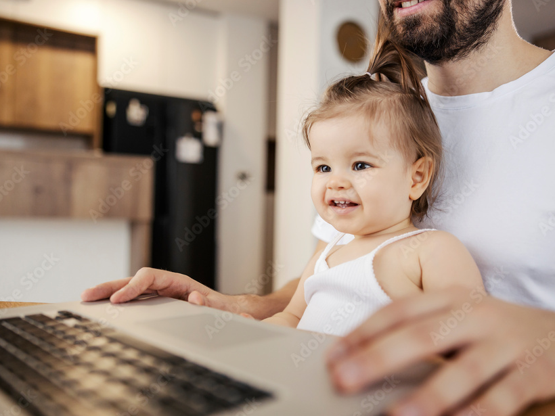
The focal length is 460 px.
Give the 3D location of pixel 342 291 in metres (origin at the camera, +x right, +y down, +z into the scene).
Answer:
(0.11, 0.14, 0.79)

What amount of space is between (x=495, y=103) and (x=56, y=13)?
14.8 feet

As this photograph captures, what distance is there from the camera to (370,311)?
745mm

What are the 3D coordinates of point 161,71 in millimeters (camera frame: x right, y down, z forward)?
(-1219, -1436, 4813)

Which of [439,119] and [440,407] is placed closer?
[440,407]

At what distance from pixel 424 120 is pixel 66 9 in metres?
4.50

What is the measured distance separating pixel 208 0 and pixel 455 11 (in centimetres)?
429

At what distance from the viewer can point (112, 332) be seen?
50 centimetres

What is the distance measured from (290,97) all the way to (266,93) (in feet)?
5.49

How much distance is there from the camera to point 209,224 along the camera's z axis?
4.57 meters

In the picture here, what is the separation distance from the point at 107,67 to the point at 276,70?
1.91m

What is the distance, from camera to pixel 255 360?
41 cm

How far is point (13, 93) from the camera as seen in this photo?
417 cm

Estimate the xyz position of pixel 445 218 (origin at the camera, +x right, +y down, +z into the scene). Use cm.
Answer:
(33, 2, 90)

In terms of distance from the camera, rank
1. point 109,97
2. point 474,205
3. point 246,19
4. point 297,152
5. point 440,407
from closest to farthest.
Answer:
point 440,407 → point 474,205 → point 297,152 → point 109,97 → point 246,19

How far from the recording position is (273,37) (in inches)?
213

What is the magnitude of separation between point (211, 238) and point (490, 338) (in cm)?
432

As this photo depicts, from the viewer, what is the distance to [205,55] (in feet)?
16.6

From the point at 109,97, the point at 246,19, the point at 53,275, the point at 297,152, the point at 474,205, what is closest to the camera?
the point at 474,205

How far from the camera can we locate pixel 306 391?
0.34 meters

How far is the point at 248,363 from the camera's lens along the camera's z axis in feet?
1.31

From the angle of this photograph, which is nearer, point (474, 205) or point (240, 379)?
point (240, 379)

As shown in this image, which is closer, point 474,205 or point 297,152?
point 474,205
